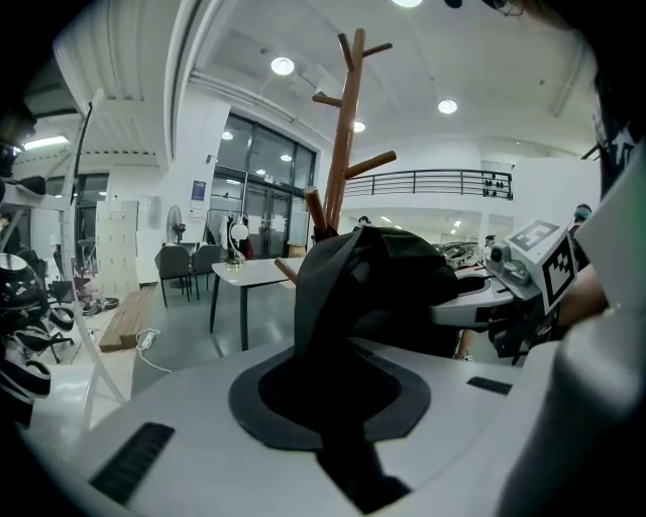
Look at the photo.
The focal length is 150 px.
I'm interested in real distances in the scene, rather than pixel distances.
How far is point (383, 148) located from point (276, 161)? around 12.5 feet
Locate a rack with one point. (345, 140)
